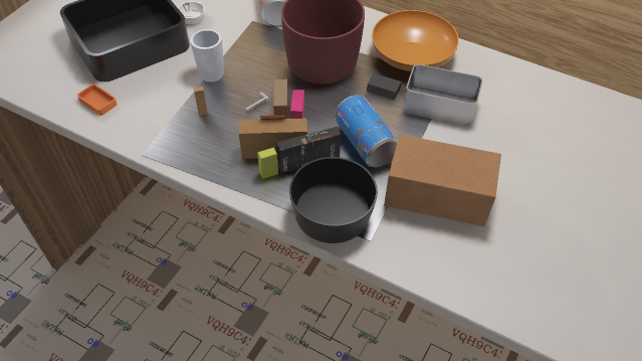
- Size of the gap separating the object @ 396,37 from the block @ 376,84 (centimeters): 2.5
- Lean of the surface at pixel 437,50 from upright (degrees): 67
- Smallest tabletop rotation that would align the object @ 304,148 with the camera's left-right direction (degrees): 21
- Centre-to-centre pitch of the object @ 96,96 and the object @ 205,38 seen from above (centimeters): 22.0
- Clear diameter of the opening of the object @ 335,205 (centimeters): 13.2
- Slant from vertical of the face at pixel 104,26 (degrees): 90
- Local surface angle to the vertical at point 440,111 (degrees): 0
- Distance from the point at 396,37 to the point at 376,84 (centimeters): 15.9
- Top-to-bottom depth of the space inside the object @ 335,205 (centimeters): 5.2
